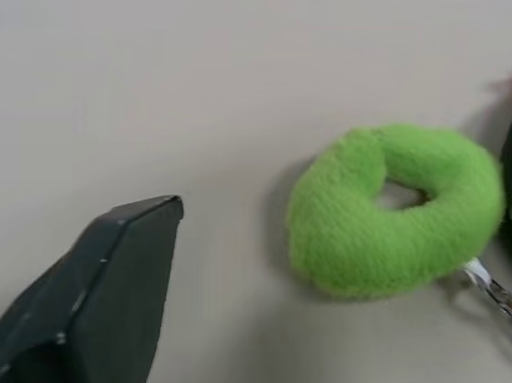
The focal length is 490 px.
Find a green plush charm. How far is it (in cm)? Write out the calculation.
Location: (361, 249)
Edge pixels: (287, 222), (502, 197)
Size in the image = sqrt((502 - 287)**2 + (222 - 197)**2) = 216 px
Physical size ~ 6.6 cm
Distance = focal length * physical size / size in the image = 490 * 6.6 / 216 = 15.0 cm
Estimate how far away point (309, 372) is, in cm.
13.3
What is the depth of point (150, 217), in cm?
8.4
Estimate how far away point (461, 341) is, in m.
0.144
